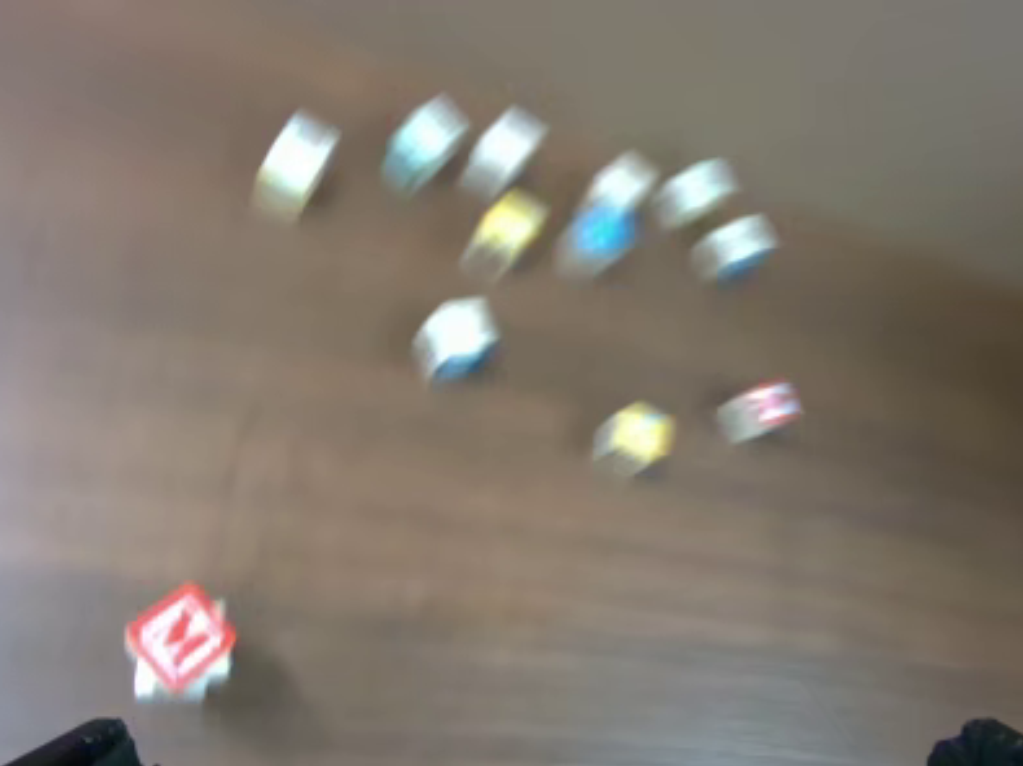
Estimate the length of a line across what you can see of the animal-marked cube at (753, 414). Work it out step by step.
Physical span ≈ 5.5 cm
Endpoints: (724, 429), (794, 394)
Span in pixels = √((794 - 724)² + (429 - 394)²) = 78 px
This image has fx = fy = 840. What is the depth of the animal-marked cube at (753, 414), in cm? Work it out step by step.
Distance = focal length · physical span / span in pixels = 840 · 5.5 / 78 = 59.2 cm
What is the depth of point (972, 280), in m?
0.83
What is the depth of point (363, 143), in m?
0.57
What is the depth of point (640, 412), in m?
0.59
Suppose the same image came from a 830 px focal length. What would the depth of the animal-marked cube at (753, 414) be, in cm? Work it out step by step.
Distance = focal length · physical span / span in pixels = 830 · 5.5 / 78 = 58.5 cm
